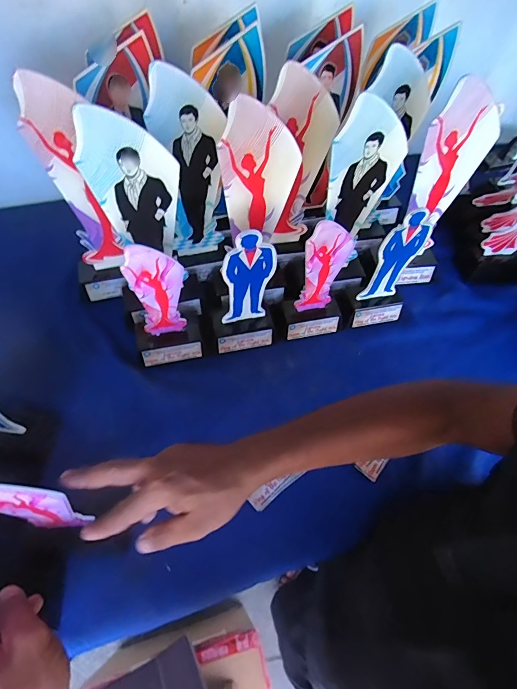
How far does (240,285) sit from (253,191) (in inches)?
4.46

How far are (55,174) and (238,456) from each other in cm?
38.5

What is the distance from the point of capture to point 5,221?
0.813 metres

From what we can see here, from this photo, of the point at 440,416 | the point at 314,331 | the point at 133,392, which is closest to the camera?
the point at 440,416

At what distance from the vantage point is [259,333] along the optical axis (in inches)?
21.28

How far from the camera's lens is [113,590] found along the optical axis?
1.282 feet

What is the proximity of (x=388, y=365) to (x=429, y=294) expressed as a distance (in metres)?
0.159

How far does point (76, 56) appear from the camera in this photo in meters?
0.521

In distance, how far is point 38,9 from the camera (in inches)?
18.43

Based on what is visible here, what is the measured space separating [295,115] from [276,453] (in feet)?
1.294

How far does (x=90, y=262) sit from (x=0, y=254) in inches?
17.91

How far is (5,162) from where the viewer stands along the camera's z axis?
602 mm

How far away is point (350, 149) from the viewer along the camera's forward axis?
0.424 meters

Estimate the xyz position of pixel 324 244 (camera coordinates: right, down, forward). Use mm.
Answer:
(80, -121, 447)

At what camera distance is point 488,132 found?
1.490 feet

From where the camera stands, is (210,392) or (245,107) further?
(210,392)

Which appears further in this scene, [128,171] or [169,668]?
[169,668]

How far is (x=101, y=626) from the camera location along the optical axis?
1.240ft

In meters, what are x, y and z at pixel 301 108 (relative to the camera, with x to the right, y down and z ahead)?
(0.052, -0.281, 0.443)

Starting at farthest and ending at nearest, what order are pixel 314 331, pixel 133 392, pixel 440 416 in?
pixel 314 331
pixel 133 392
pixel 440 416

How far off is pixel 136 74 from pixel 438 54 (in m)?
0.397

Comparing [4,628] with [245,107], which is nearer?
[4,628]

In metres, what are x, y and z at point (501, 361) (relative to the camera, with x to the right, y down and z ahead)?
(0.373, 0.026, 0.571)
